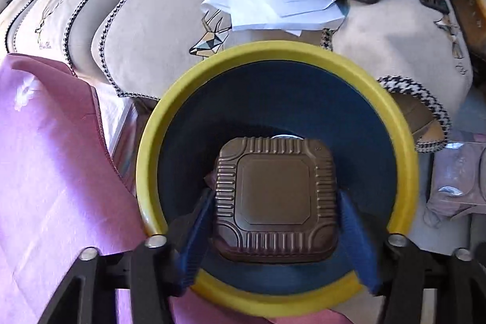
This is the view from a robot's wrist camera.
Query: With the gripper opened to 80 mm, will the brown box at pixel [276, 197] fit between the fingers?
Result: Yes
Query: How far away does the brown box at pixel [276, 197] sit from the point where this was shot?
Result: 10.8 cm
